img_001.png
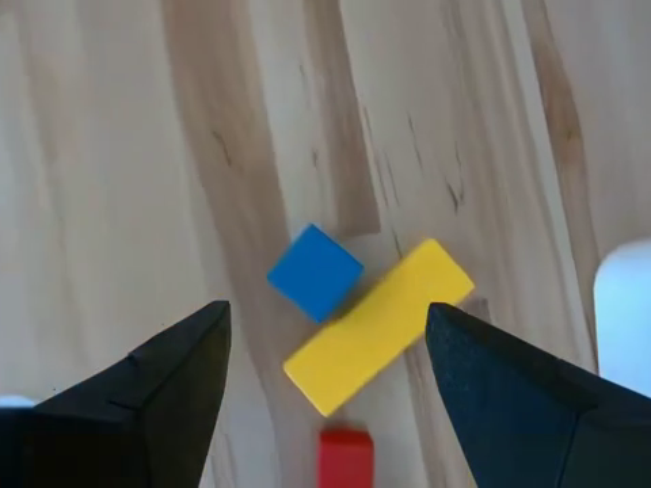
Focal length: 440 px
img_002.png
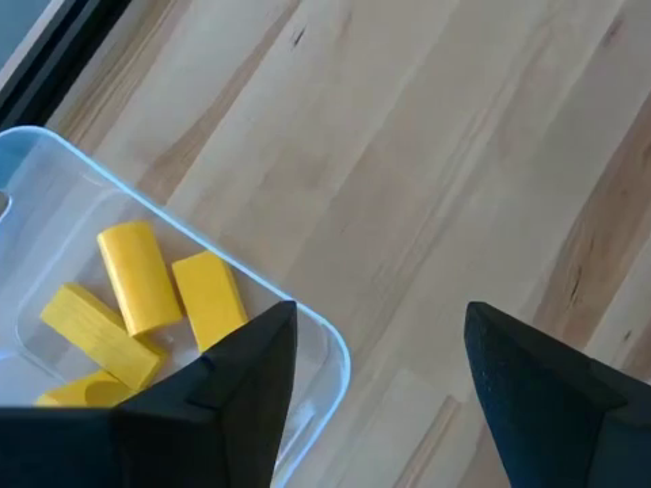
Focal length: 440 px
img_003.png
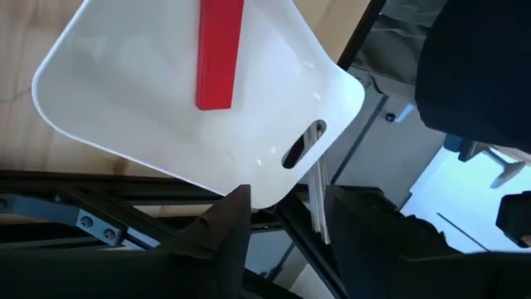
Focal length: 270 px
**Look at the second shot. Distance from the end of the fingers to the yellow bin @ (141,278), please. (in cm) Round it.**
18

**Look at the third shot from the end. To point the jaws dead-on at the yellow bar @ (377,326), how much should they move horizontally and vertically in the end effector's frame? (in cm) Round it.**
right 3, down 4

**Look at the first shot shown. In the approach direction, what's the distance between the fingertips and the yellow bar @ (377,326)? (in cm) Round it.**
8

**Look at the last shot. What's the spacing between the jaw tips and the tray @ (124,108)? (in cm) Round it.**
18

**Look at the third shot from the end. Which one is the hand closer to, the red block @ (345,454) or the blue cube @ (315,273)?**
blue cube

